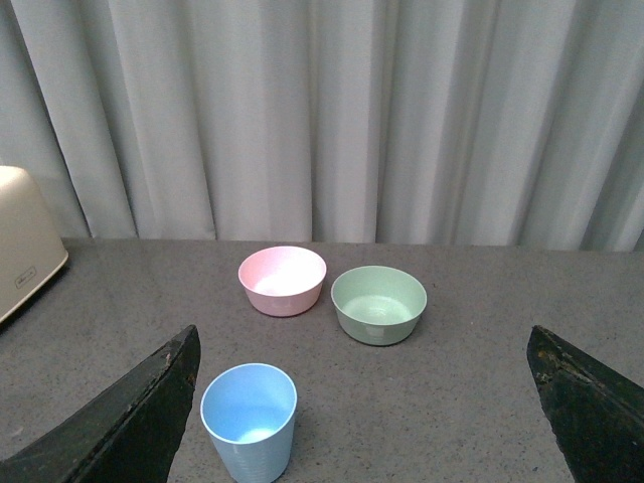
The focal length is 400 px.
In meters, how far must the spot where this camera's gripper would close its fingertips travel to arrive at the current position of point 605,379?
0.053

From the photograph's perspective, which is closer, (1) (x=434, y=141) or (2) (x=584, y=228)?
(1) (x=434, y=141)

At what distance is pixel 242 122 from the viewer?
1.980ft

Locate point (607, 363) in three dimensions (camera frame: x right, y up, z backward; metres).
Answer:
(0.332, -0.137, -0.462)

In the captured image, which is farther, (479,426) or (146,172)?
(146,172)

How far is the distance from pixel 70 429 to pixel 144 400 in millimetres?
12

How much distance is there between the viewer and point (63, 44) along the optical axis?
536 mm

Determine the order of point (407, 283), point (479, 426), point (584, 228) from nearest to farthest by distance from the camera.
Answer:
point (479, 426)
point (407, 283)
point (584, 228)

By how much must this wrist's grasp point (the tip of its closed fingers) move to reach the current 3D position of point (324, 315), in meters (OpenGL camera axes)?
(-0.005, -0.070, -0.436)

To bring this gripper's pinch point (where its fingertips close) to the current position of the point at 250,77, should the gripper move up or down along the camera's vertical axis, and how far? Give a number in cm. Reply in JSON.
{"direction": "up", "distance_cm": 26.1}

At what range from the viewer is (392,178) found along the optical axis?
685 mm

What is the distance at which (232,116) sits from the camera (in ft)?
1.986

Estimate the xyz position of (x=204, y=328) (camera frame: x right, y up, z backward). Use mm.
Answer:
(-152, -106, -518)

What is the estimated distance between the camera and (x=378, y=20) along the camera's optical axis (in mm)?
529

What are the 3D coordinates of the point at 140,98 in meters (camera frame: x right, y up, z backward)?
(-0.261, 0.213, -0.570)

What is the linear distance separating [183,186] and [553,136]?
60.7 centimetres

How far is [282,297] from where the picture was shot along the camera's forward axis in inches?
19.87

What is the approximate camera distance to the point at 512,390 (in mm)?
429

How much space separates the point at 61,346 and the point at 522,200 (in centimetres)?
71.1

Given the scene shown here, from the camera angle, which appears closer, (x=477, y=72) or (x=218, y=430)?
(x=218, y=430)

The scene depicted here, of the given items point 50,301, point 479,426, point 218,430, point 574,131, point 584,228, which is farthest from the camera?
point 584,228

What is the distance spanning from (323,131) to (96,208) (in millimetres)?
411

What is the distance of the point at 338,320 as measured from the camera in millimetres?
530

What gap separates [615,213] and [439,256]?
1.034 feet

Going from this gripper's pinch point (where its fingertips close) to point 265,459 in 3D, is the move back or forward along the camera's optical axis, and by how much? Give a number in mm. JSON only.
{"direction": "forward", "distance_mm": 214}

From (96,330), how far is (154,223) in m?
0.247

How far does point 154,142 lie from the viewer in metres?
0.610
